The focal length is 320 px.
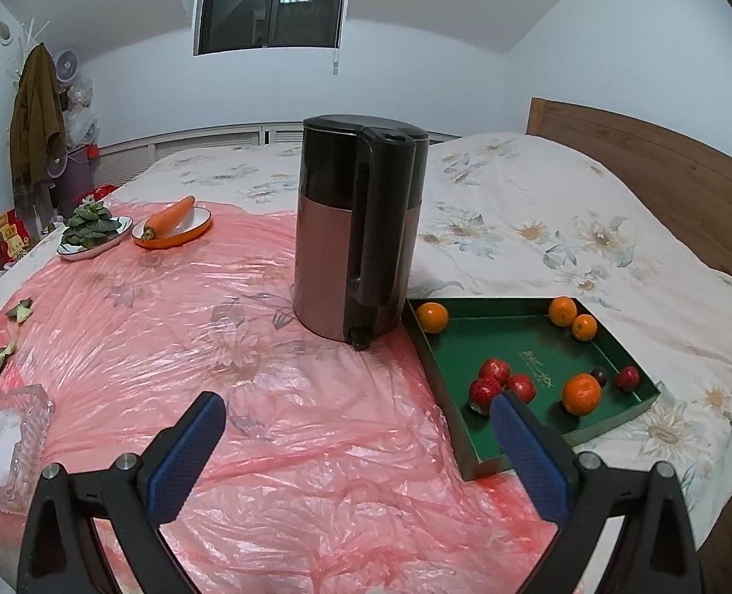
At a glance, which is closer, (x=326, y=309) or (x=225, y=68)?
(x=326, y=309)

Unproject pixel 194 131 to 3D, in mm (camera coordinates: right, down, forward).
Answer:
(-1102, -1077, 1632)

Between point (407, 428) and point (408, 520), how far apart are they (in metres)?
0.085

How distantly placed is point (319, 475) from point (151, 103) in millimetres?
2307

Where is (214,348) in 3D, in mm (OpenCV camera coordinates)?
(-158, 54, 304)

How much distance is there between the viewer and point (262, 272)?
1.438ft

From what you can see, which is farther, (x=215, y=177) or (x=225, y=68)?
(x=225, y=68)

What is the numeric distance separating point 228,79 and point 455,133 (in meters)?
1.529

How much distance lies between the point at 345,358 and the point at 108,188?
7.085 feet

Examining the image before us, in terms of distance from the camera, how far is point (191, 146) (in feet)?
5.528

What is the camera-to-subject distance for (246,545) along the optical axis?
0.144 m

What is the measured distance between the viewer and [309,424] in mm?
243

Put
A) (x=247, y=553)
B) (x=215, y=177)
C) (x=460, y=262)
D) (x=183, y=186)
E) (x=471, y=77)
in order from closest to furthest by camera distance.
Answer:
(x=247, y=553) → (x=460, y=262) → (x=183, y=186) → (x=215, y=177) → (x=471, y=77)

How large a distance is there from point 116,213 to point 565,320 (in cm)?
95.3

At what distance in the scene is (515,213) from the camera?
71.2cm

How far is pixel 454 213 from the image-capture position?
0.725m

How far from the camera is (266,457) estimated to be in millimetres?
205

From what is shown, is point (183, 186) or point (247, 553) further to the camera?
point (183, 186)

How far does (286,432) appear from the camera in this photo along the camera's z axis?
0.759 feet

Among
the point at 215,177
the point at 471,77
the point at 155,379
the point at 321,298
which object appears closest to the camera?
the point at 155,379

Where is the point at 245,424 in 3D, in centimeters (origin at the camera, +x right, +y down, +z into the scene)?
(-9.9, 10.5, 23.2)

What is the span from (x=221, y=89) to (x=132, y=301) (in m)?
1.839

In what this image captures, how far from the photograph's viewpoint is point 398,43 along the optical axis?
1.514 meters
